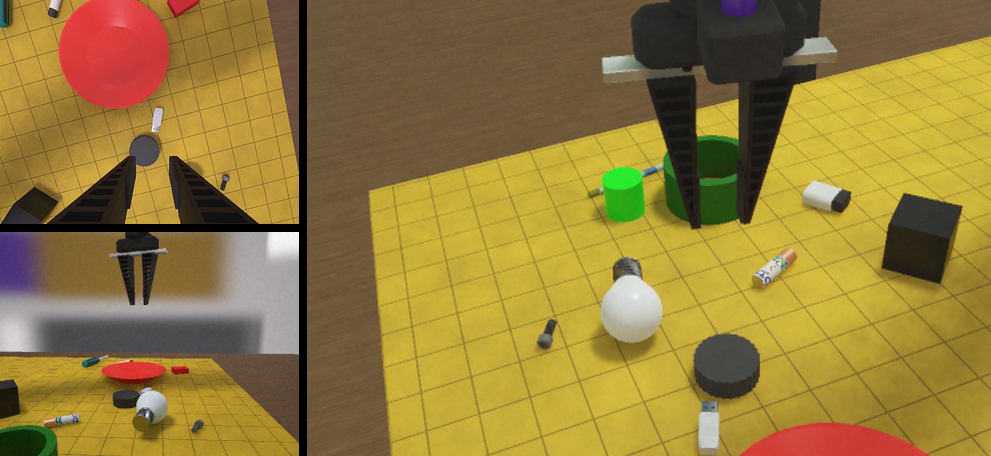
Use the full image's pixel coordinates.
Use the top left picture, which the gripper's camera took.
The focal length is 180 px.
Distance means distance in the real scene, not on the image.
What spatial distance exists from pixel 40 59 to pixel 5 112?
112mm

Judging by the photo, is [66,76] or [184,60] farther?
[184,60]

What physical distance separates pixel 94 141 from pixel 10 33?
0.749 ft

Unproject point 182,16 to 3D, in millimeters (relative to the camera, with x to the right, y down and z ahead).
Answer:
(54, -158, 294)

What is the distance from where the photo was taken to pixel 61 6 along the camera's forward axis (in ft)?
0.957

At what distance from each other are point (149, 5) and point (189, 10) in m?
0.067

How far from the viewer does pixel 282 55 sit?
1069 millimetres

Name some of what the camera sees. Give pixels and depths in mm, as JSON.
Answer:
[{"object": "block", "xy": [180, 6], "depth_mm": 277}, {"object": "bolt", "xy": [224, 181], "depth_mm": 315}, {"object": "plate", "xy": [114, 52], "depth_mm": 296}, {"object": "USB stick", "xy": [157, 119], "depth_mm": 302}, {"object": "cap", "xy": [144, 150], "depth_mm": 299}]

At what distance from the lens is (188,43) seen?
0.979 feet

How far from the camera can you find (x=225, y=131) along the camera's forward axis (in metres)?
0.315

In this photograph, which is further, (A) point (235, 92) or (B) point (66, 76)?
(A) point (235, 92)

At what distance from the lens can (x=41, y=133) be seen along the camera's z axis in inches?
12.37

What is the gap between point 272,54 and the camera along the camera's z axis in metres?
0.301

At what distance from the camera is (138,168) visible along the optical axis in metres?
0.321

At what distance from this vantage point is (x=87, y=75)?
0.970 ft

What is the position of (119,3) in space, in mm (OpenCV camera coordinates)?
(-46, -166, 273)

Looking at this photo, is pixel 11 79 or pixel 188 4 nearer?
pixel 188 4

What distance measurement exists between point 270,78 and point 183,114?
16.0 centimetres
